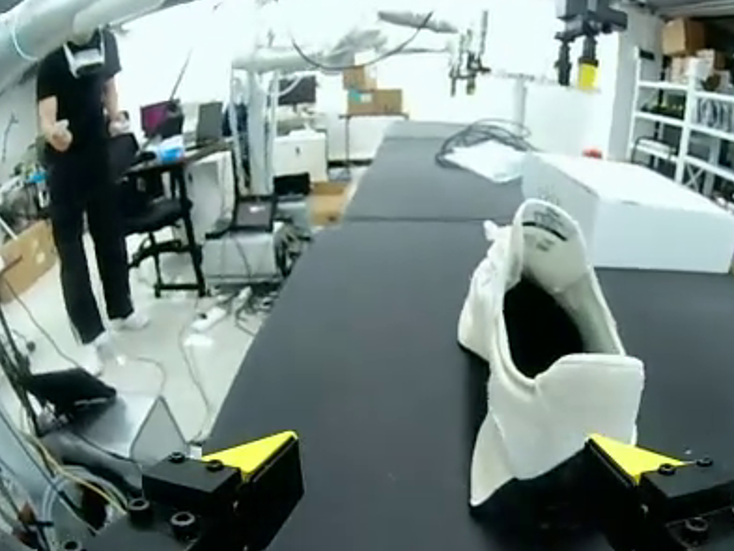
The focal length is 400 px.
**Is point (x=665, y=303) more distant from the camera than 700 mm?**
no

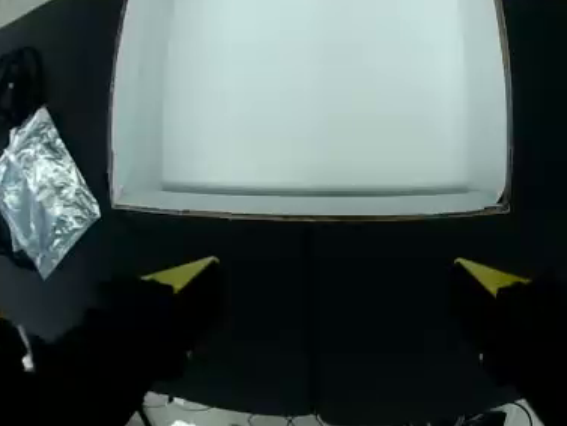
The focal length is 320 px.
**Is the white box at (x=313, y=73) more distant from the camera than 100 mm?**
yes

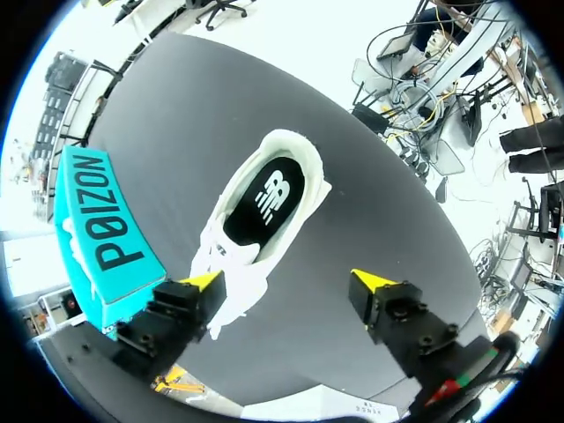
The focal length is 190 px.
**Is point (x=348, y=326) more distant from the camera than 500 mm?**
no

